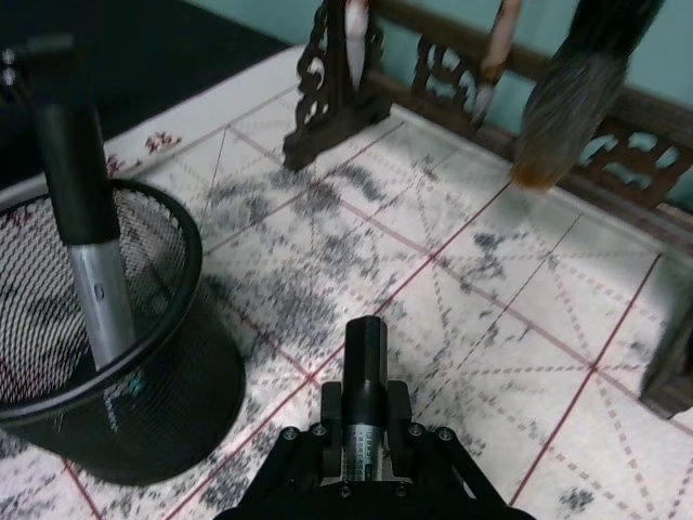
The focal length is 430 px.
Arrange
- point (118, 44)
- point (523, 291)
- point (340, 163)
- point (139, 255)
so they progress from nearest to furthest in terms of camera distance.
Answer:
point (139, 255) < point (523, 291) < point (340, 163) < point (118, 44)

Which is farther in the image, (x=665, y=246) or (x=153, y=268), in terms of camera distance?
(x=665, y=246)

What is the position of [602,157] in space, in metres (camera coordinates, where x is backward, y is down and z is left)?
(-0.199, -0.048, -0.122)

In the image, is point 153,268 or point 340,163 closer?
point 153,268

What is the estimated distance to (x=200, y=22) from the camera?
46.1cm

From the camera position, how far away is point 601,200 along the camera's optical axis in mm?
208

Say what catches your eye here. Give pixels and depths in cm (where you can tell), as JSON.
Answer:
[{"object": "mesh pen holder", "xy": [172, 368]}, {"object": "marker", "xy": [365, 352], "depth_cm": 16.8}]

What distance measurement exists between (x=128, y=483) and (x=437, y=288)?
176 mm

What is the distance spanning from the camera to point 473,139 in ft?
0.786

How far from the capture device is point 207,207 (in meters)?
0.282

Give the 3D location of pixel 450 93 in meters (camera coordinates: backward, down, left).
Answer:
(-0.249, -0.097, -0.063)

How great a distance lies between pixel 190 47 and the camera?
1.391ft

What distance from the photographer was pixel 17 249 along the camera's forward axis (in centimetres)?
16.5

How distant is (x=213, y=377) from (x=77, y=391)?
0.215ft

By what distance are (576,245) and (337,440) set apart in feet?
0.656

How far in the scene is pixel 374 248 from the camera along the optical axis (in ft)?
0.854

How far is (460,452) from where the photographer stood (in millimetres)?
135

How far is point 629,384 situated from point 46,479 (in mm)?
272
